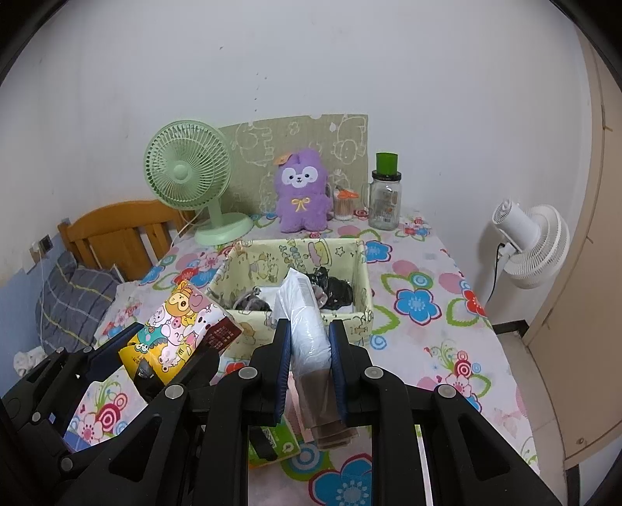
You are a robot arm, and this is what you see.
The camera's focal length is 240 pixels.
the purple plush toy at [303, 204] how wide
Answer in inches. About 4.9in.
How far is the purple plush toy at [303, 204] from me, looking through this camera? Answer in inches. About 22.0in.
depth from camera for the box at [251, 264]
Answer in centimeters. About 38.2cm.
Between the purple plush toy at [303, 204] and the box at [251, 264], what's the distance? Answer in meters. About 0.242m.
